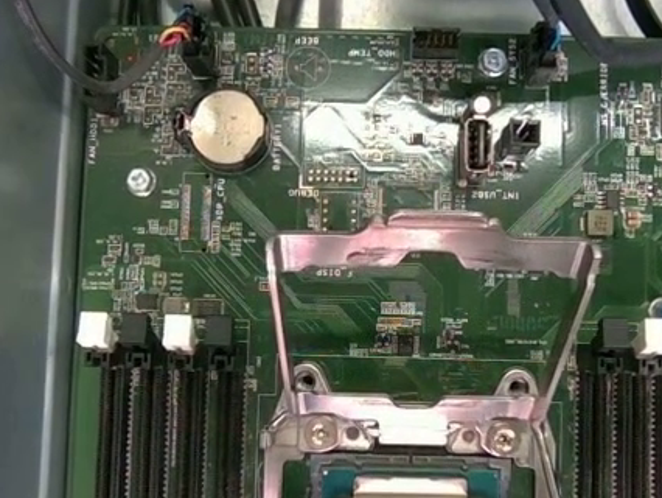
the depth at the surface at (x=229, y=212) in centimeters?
16.9 cm.
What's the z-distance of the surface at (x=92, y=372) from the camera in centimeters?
16.2 cm.
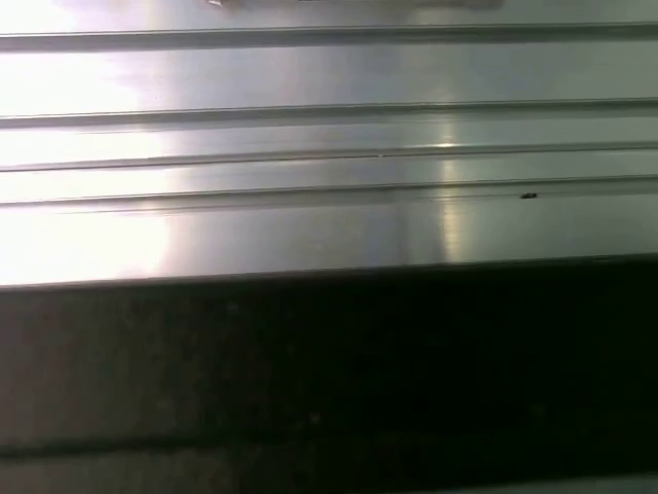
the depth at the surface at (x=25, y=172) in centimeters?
19.7 cm.
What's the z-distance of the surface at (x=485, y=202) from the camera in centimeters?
20.8 cm.
